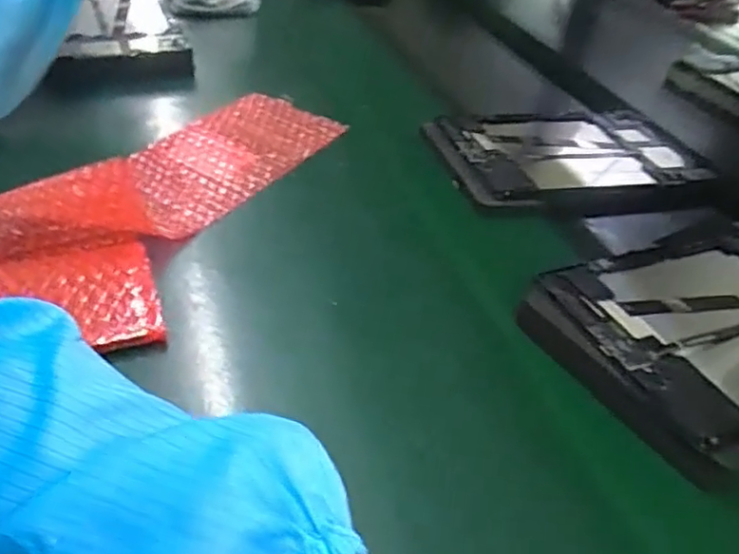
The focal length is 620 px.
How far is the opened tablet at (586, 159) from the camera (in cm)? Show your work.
Edge pixels: (447, 166), (706, 166)
True size ≈ 25.8 cm
Apparent size = 706 − 447 = 259 px
Depth = focal length × true size ÷ apparent size = 620 × 25.8 ÷ 259 = 61.8 cm
